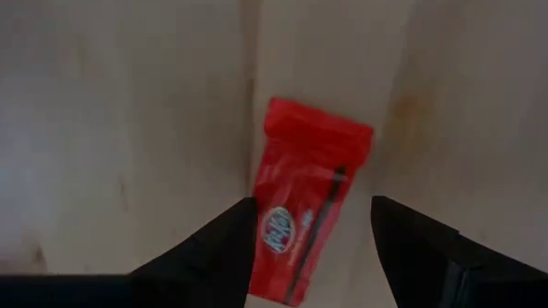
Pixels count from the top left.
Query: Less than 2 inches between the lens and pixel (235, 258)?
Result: no
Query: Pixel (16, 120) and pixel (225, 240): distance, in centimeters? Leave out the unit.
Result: 10.3
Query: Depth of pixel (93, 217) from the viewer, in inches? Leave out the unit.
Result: 5.2
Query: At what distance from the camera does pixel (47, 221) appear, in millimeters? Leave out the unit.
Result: 135
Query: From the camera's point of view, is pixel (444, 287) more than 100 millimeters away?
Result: no
